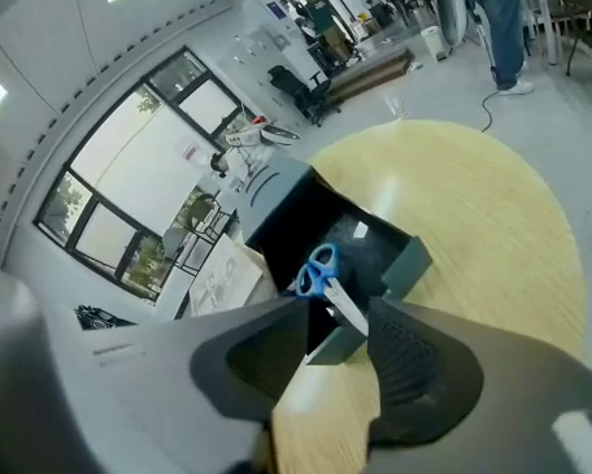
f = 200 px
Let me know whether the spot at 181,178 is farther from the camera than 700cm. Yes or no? no
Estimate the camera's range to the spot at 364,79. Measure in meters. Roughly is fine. 2.13m, roughly.
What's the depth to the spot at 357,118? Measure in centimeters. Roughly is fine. Approximately 194cm.
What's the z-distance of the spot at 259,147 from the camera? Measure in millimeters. Its depth is about 1827mm.
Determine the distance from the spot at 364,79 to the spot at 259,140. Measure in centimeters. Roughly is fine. roughly 189cm
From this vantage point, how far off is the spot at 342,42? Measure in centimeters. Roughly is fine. It's roughly 229cm from the lens.
